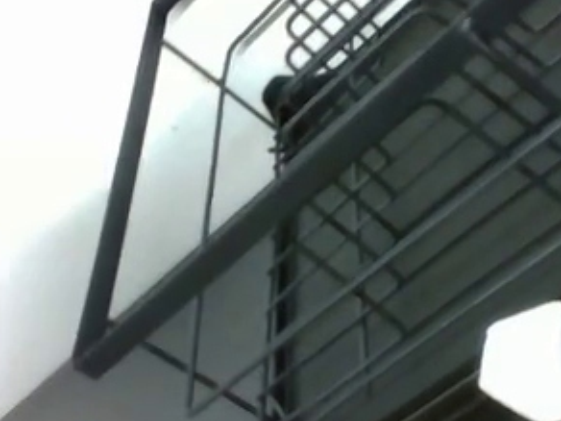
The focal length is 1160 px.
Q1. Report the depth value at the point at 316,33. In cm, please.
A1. about 72.4 cm

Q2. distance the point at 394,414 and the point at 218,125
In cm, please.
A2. about 32.4 cm

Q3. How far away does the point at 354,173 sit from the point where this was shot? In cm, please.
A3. about 60.6 cm

